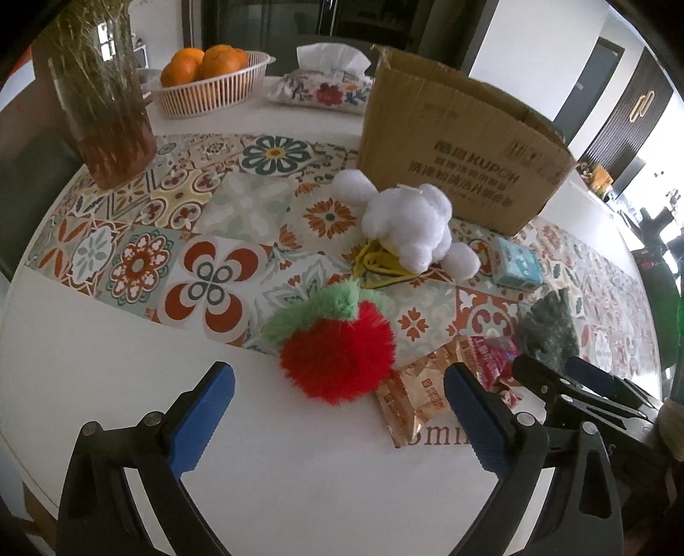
**Is the point at x=158, y=409 nearer the camera than the point at x=268, y=152 is? Answer yes or no.**
Yes.

**What's the depth of the point at x=407, y=435 in this frame? A rough figure will do.**
168 mm.

**Please report the distance between the lens and the point at x=341, y=241. A rough figure will do.**
253 mm.

**If I'm looking through this camera, how far away is the point at x=252, y=370? A rough figure will do.**
189 mm.

